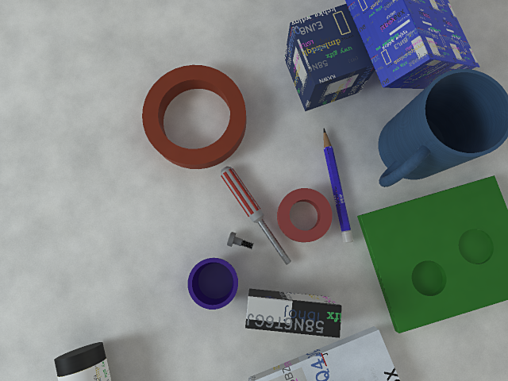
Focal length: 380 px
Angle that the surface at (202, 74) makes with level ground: 0°
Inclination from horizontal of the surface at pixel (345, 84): 90°
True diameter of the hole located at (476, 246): 3.6 cm
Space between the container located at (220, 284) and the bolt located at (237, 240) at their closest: 1.5 cm
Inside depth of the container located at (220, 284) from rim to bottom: 2.6 cm
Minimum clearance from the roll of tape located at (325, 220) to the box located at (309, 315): 5.3 cm
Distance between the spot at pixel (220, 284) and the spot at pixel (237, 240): 4.8 cm
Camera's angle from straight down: 8°
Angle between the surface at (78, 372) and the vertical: 73°
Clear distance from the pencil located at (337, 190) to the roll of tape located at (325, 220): 0.8 cm
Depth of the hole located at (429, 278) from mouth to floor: 0.8 cm
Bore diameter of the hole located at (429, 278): 3.6 cm
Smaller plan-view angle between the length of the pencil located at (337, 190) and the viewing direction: 9°
